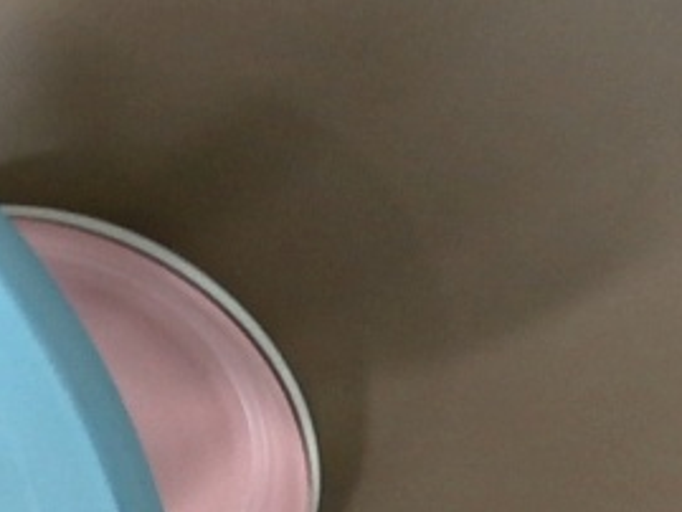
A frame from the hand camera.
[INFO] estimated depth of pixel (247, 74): 0.293 m
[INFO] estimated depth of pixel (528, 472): 0.345 m
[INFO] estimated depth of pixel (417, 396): 0.336 m
